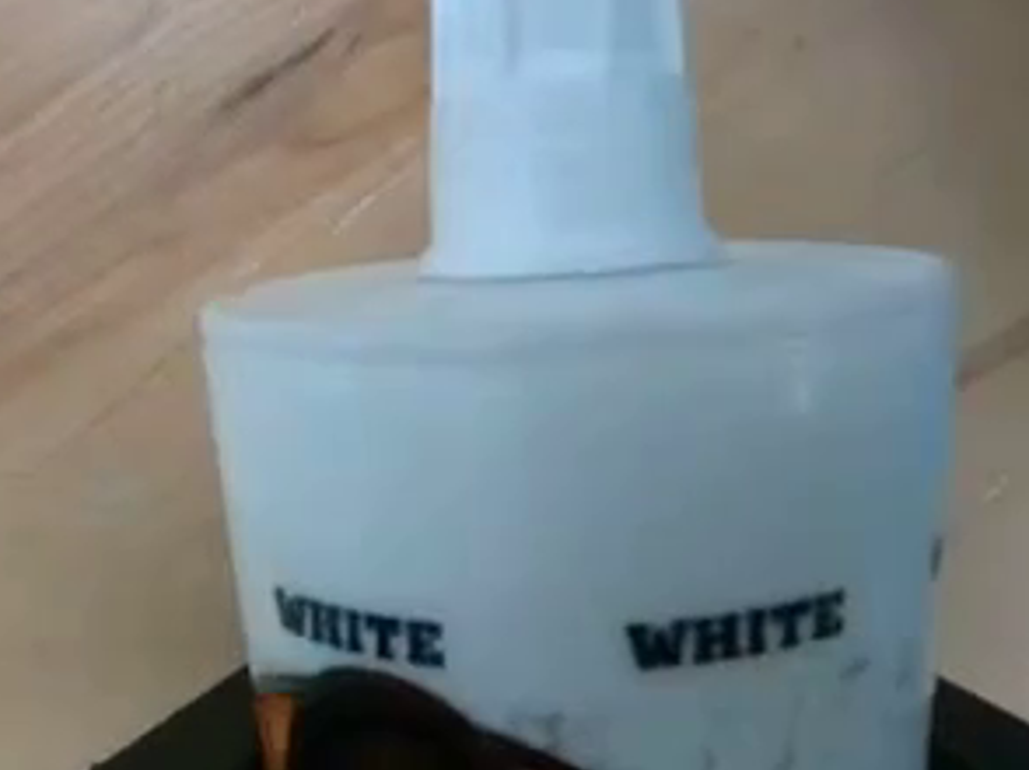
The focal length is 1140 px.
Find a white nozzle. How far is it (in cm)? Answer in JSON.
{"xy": [561, 78], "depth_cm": 6.8}
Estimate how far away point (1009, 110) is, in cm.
9.6
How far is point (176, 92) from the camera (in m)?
0.092
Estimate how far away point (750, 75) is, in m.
0.094
